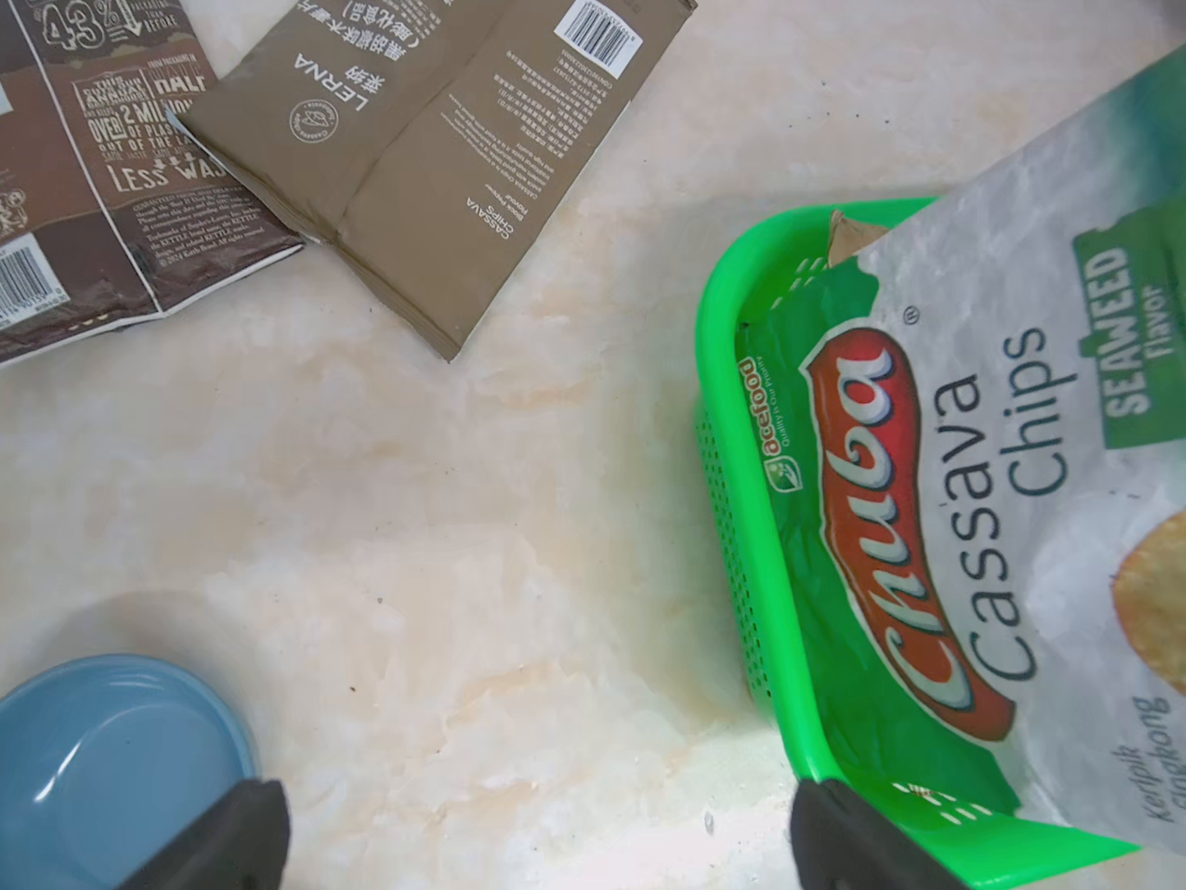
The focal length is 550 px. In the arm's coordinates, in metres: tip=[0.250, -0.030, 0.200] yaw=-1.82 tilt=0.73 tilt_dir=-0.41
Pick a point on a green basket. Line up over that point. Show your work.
Green basket: pixel (999, 851)
Where the gripper would land: (469, 683)
Gap right in the image ≈ 0.195 m
Gap up in the image ≈ -0.052 m
Image right, in the arm's axes = (cos(yaw), sin(yaw)) = (cos(-1.82), sin(-1.82)) = (-0.247, -0.969)
Image up, in the arm's axes = (-sin(yaw), cos(yaw)) = (0.969, -0.247)
Move = gap right × image right + gap up × image up = 0.195 × (-0.247, -0.969) + (-0.052) × (0.969, -0.247) = (-0.099, -0.176) m
Target = tip + move = (0.250, -0.030) + (-0.099, -0.176) = (0.151, -0.206) m
Distance to move = √((-0.099)² + (-0.176)²) = 0.202 m
Lined up before the move (within 0.02 m)? 0.202 ≥ 0.02, so no
